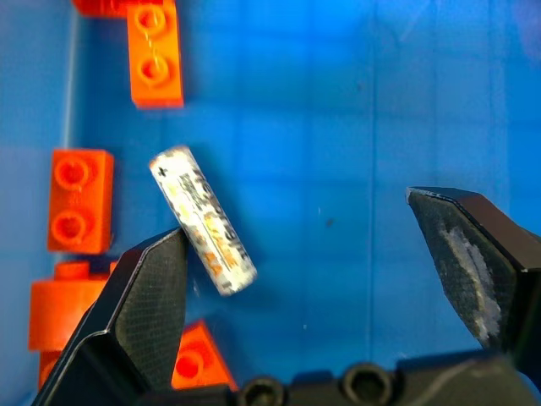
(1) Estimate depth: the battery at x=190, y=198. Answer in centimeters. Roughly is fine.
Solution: 10 cm
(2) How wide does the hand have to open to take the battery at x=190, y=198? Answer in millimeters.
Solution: 14 mm
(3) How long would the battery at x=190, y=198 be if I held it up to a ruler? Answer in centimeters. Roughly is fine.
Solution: 5 cm
